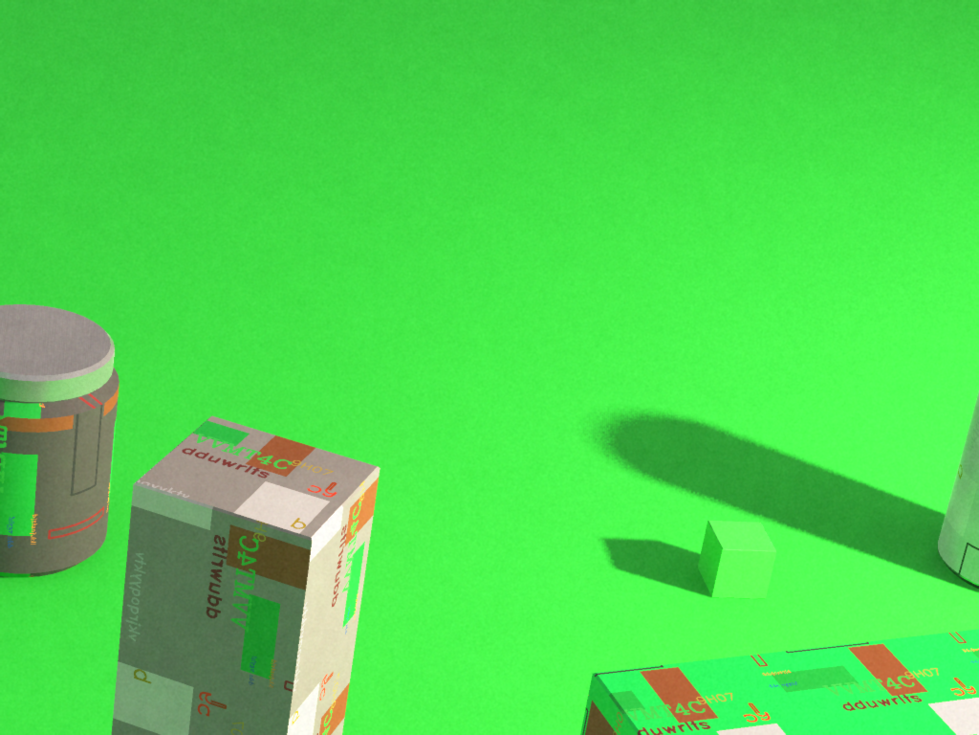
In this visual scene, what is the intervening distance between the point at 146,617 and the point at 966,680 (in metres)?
0.294

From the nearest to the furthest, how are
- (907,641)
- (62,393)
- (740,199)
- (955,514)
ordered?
(907,641) < (62,393) < (955,514) < (740,199)

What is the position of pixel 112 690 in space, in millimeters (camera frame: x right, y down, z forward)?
(-173, 148, 1023)

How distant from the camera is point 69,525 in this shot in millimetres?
1089

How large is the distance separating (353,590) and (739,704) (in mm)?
187

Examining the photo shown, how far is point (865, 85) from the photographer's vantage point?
6.661 feet

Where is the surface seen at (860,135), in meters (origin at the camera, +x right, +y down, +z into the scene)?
(0.316, -0.198, 1.900)

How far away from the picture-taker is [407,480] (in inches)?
48.87

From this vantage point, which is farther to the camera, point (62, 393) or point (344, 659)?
point (62, 393)

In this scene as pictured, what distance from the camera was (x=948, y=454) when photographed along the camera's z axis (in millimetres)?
1372

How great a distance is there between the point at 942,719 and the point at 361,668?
0.403 meters

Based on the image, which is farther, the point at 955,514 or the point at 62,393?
the point at 955,514

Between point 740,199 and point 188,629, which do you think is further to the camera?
point 740,199

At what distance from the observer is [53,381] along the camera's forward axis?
1050mm

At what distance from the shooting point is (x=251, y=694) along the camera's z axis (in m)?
0.815

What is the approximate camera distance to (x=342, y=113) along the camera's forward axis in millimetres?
1761

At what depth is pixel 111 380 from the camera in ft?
3.578

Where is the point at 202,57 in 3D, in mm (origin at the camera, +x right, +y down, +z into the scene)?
(-236, -254, 1831)

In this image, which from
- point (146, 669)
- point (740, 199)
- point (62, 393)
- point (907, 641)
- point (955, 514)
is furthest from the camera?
point (740, 199)

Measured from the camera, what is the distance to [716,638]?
3.739 ft

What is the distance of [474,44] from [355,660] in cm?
99.4

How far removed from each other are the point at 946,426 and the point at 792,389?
99 mm

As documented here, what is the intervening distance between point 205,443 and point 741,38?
1364mm
